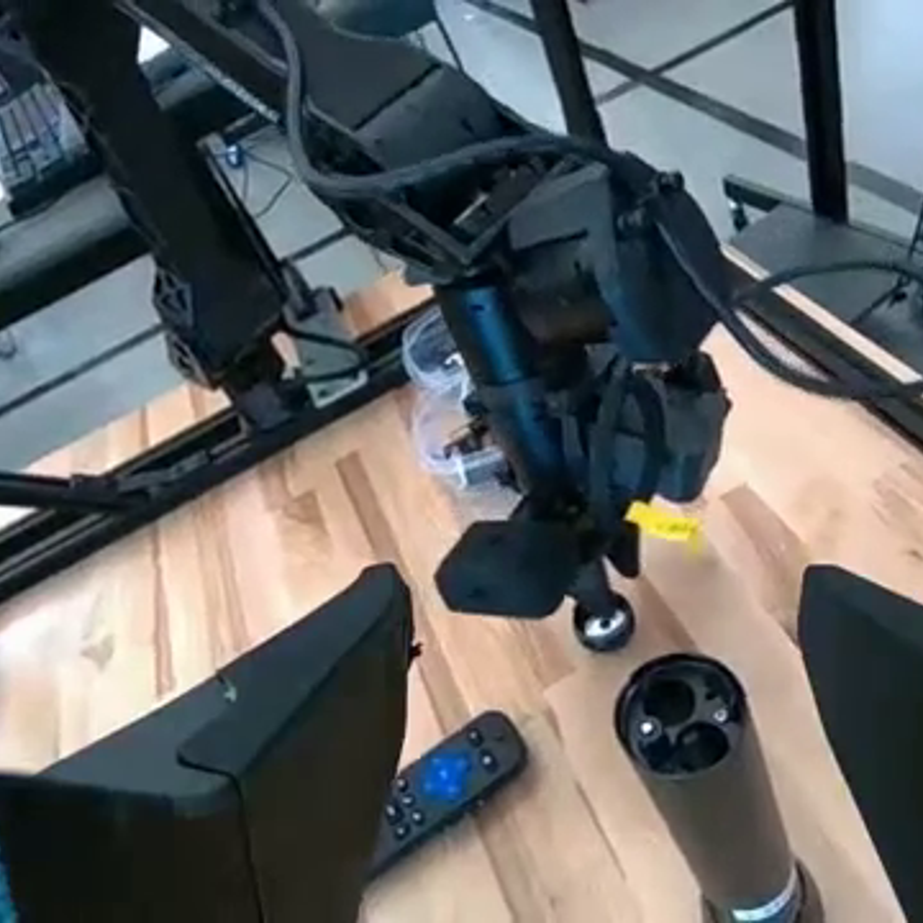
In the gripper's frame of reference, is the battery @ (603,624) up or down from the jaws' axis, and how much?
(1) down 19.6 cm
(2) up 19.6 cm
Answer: 1
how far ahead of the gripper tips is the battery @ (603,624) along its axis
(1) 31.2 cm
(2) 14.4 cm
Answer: 1
